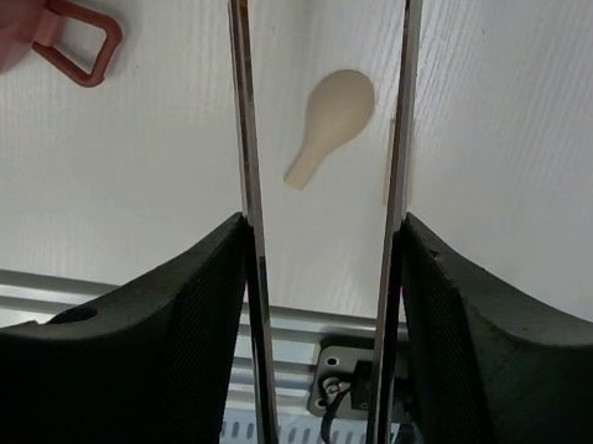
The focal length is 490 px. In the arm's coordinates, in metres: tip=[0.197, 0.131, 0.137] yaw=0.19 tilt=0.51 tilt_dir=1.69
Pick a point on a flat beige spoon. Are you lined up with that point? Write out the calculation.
Flat beige spoon: at (336, 124)
Spot straight below the gripper: (314, 104)
Error right in the picture ≈ 0.012 m
Error up in the picture ≈ -0.011 m
Picture right, in the arm's axes = (cos(yaw), sin(yaw)) = (cos(0.19), sin(0.19)) = (0.982, 0.189)
Picture up, in the arm's axes = (-sin(yaw), cos(yaw)) = (-0.189, 0.982)
Move = error right × picture right + error up × picture up = 0.012 × (0.982, 0.189) + (-0.011) × (-0.189, 0.982) = (0.014, -0.009) m
Target = tip + move = (0.197, 0.131) + (0.014, -0.009) = (0.211, 0.122) m
Length of the move = √(0.014² + (-0.009)²) = 0.017 m
Lined up (within 0.02 m)? 0.017 < 0.02, so yes
